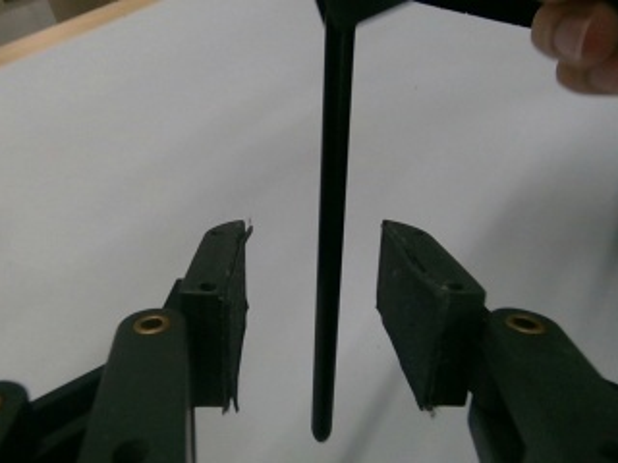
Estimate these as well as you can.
Question: Can you see whether pixel [340, 400] or pixel [418, 272] is farther from the camera?
Answer: pixel [340, 400]

Question: whats closer to the camera pixel [201, 68] or pixel [302, 278]
Answer: pixel [302, 278]

Question: Given 97 mm, is pixel [24, 305] nearer the camera than that? True or false?
Answer: false

